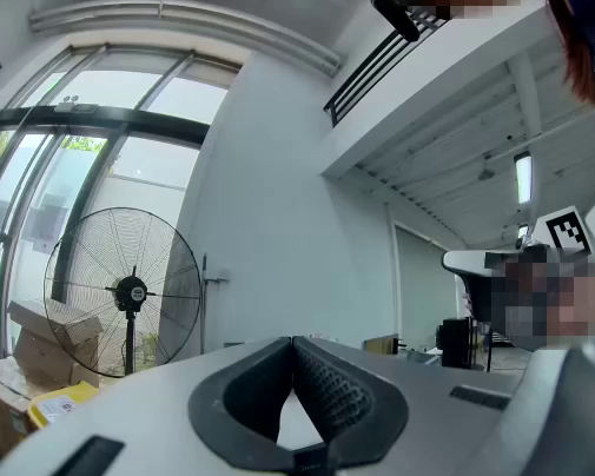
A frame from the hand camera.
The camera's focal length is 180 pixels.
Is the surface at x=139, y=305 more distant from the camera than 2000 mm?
no

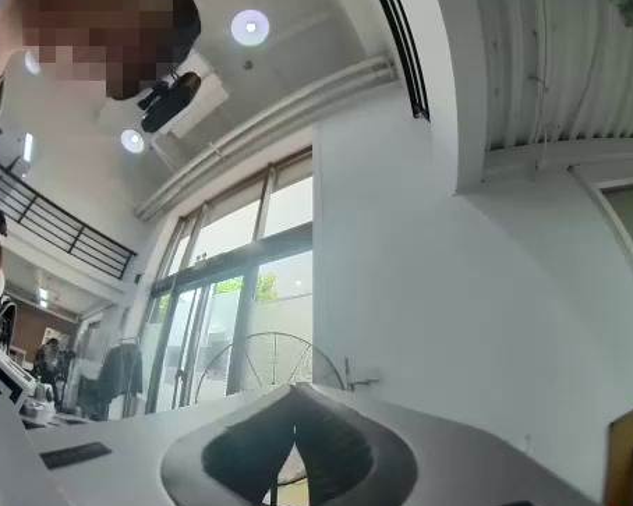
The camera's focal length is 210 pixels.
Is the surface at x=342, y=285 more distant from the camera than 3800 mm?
no

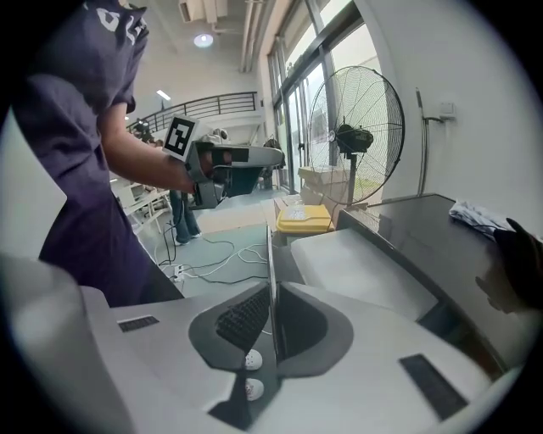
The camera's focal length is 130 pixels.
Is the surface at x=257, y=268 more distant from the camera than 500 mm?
yes

